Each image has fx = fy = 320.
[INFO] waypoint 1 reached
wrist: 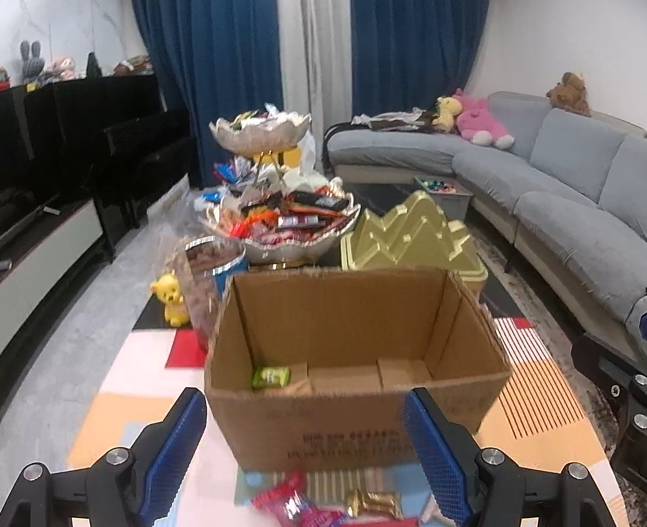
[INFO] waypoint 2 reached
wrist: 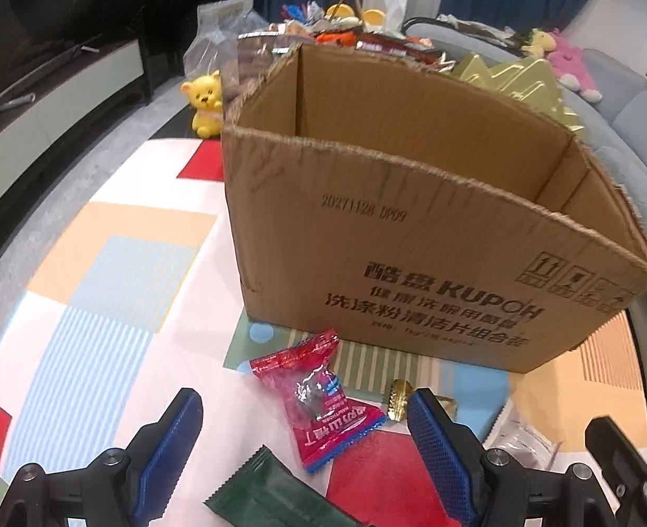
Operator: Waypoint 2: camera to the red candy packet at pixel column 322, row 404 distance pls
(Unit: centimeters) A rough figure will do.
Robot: The distance from the camera to the red candy packet at pixel column 322, row 404 is 17 cm.
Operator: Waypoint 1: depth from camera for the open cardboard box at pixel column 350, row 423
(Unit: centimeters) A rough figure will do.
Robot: Looking through the camera, the open cardboard box at pixel column 350, row 423 is about 22 cm away.
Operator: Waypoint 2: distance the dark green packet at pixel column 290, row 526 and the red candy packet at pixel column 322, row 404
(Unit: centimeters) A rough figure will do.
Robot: The segment joining the dark green packet at pixel column 290, row 526 and the red candy packet at pixel column 322, row 404 has a length of 8 cm.
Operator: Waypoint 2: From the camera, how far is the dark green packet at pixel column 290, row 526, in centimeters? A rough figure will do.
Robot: Measured from the camera, the dark green packet at pixel column 290, row 526 is 14 cm away.
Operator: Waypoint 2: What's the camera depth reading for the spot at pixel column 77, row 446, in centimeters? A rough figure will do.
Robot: The z-distance from the camera to the spot at pixel column 77, row 446 is 15 cm.
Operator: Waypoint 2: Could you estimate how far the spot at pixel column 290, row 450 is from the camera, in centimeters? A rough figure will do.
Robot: The spot at pixel column 290, row 450 sits 17 cm from the camera.
